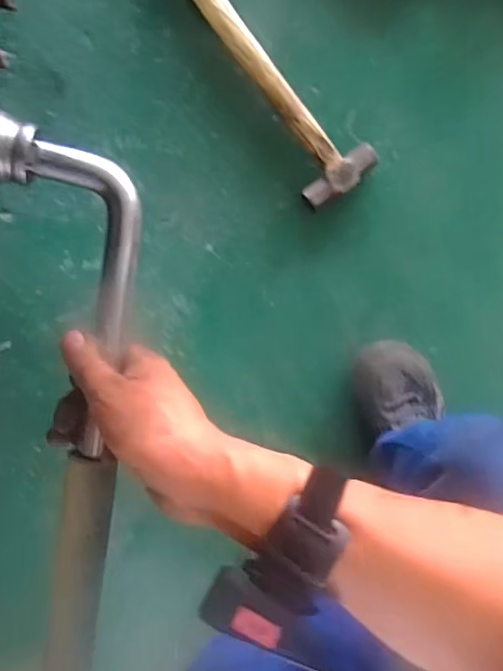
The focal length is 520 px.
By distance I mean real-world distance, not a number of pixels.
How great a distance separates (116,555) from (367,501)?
0.577 metres

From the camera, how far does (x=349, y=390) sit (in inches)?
28.86

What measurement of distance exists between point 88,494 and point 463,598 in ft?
0.744

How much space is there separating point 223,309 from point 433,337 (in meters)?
0.296

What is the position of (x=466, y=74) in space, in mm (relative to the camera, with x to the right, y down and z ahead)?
(275, -334, 649)

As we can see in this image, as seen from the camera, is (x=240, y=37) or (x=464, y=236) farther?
(x=464, y=236)

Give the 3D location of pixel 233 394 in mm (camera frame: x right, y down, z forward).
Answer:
(-25, 82, 740)

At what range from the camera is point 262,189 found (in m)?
0.674

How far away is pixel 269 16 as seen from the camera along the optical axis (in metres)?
0.632

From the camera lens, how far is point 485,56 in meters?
0.643

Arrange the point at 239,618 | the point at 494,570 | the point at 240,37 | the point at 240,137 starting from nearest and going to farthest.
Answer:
the point at 494,570
the point at 239,618
the point at 240,37
the point at 240,137

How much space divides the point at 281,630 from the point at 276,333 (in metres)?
0.470

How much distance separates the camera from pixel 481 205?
693 millimetres

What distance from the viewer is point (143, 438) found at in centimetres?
29.7

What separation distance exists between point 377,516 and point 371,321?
1.550ft

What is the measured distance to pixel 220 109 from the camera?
2.153 feet

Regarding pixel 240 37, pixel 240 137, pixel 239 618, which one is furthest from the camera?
pixel 240 137

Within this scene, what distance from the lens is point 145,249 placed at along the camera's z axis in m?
0.681

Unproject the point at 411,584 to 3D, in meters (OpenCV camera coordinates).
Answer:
(0.079, 0.123, 0.267)

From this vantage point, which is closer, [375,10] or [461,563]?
[461,563]

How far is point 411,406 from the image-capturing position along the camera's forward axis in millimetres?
703

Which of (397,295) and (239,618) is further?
(397,295)

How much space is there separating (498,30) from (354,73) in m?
0.187
